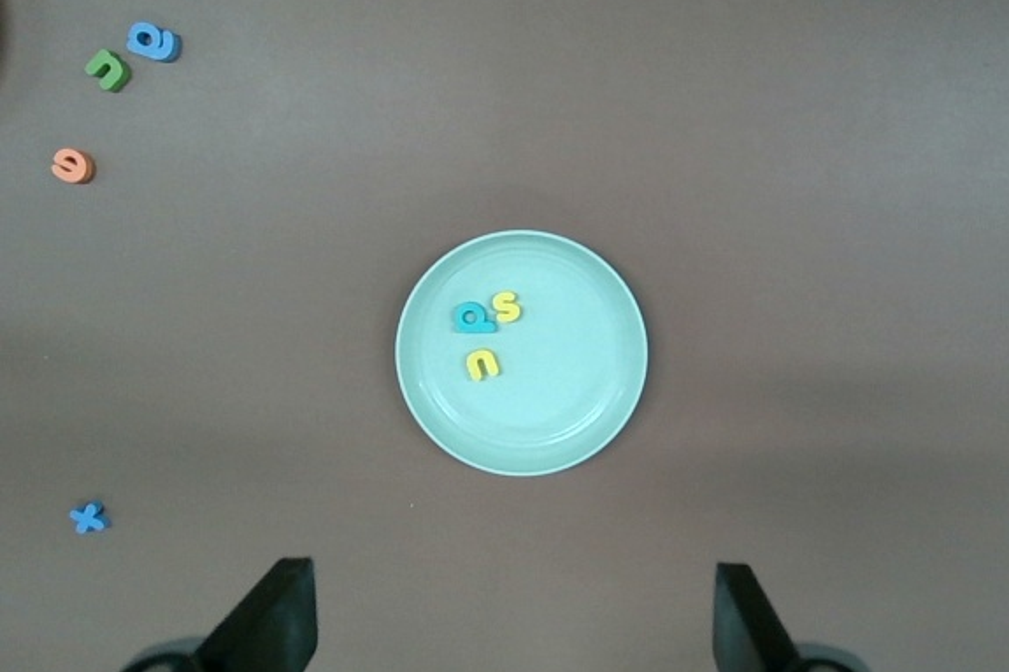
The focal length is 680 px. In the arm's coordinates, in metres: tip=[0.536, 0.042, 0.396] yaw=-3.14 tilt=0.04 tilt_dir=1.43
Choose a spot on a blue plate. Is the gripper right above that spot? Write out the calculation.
Blue plate: at (564, 393)
Going straight down, the gripper lands at: (550, 331)
Offset right in the image ≈ 0.011 m
Offset up in the image ≈ -0.053 m
Image right, in the arm's axes = (cos(yaw), sin(yaw)) = (cos(-3.14), sin(-3.14)) = (-1.000, -0.002)
Image up, in the arm's axes = (-sin(yaw), cos(yaw)) = (0.002, -1.000)
Move = offset right * image right + offset up * image up = 0.011 * (-1.000, -0.002) + (-0.053) * (0.002, -1.000) = (-0.011, 0.053) m
Goal = tip + move = (0.536, 0.042) + (-0.011, 0.053) = (0.525, 0.095) m
Distance to move = sqrt((-0.011)^2 + 0.053^2) = 0.054 m
Lined up (within 0.02 m)? 0.054 >= 0.02, so no
